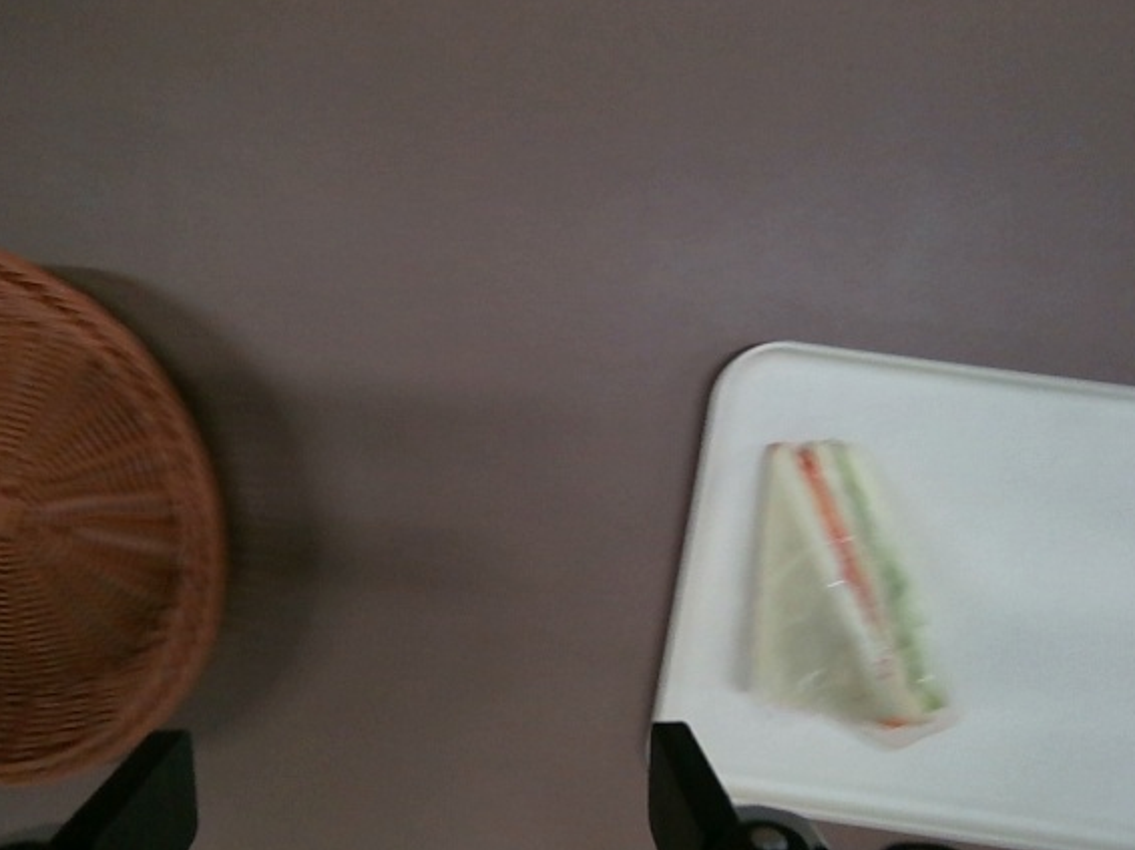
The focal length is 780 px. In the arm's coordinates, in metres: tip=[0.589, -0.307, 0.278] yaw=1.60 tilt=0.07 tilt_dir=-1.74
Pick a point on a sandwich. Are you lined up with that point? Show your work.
Sandwich: pixel (842, 585)
Where the gripper would land: (537, 495)
Offset right in the image ~ 0.169 m
Offset up in the image ~ -0.050 m
Image right, in the arm's axes = (cos(yaw), sin(yaw)) = (cos(1.60), sin(1.60)) = (-0.029, 1.000)
Image up, in the arm's axes = (-sin(yaw), cos(yaw)) = (-1.000, -0.029)
Move = offset right * image right + offset up * image up = 0.169 * (-0.029, 1.000) + (-0.050) * (-1.000, -0.029) = (0.045, 0.170) m
Target = tip + move = (0.589, -0.307) + (0.045, 0.170) = (0.634, -0.137) m
Length of the move = sqrt(0.045**2 + 0.170**2) = 0.176 m
Lined up (within 0.02 m)? 0.176 >= 0.02, so no
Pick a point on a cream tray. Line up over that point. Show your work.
Cream tray: pixel (1065, 585)
Where the gripper would land: (537, 495)
Offset right in the image ~ 0.288 m
Offset up in the image ~ -0.048 m
Image right, in the arm's axes = (cos(yaw), sin(yaw)) = (cos(1.60), sin(1.60)) = (-0.029, 1.000)
Image up, in the arm's axes = (-sin(yaw), cos(yaw)) = (-1.000, -0.029)
Move = offset right * image right + offset up * image up = 0.288 * (-0.029, 1.000) + (-0.048) * (-1.000, -0.029) = (0.040, 0.289) m
Target = tip + move = (0.589, -0.307) + (0.040, 0.289) = (0.629, -0.018) m
Length of the move = sqrt(0.040**2 + 0.289**2) = 0.292 m
Lined up before moving (within 0.02 m)? 0.292 >= 0.02, so no
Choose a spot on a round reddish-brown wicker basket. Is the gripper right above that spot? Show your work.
Round reddish-brown wicker basket: pixel (13, 515)
Where the gripper would land: (537, 495)
Offset right in the image ~ -0.296 m
Offset up in the image ~ -0.010 m
Image right, in the arm's axes = (cos(yaw), sin(yaw)) = (cos(1.60), sin(1.60)) = (-0.029, 1.000)
Image up, in the arm's axes = (-sin(yaw), cos(yaw)) = (-1.000, -0.029)
Move = offset right * image right + offset up * image up = -0.296 * (-0.029, 1.000) + (-0.010) * (-1.000, -0.029) = (0.019, -0.296) m
Target = tip + move = (0.589, -0.307) + (0.019, -0.296) = (0.608, -0.603) m
Length of the move = sqrt(0.019**2 + (-0.296)**2) = 0.297 m
Lined up (within 0.02 m)? 0.297 >= 0.02, so no
